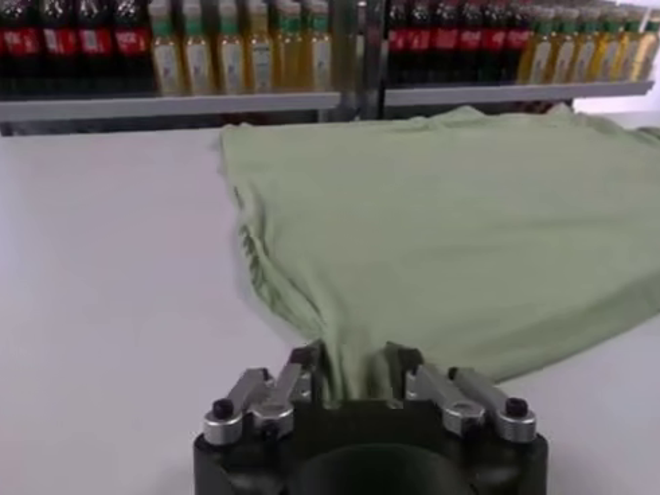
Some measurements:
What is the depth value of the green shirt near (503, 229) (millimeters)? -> 303 mm
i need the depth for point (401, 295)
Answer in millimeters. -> 261 mm
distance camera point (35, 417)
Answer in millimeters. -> 187 mm
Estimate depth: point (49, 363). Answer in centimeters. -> 21.4 cm
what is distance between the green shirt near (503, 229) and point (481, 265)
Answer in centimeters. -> 4.1 cm
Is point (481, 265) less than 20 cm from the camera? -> No
